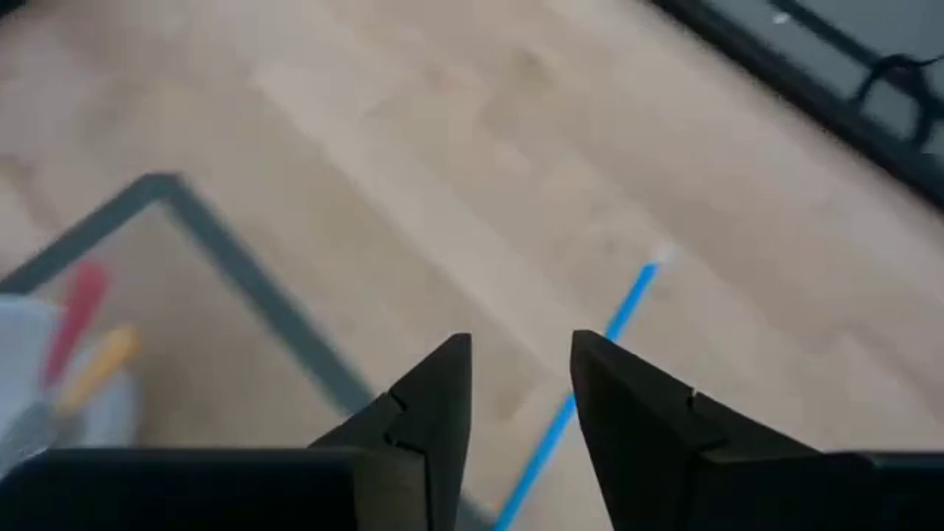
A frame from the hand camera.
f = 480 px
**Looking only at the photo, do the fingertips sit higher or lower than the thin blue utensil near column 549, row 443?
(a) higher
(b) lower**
a

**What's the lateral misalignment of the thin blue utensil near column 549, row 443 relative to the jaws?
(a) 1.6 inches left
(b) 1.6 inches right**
b

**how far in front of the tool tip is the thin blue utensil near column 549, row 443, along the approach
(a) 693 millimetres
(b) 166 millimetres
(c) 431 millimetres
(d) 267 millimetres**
b

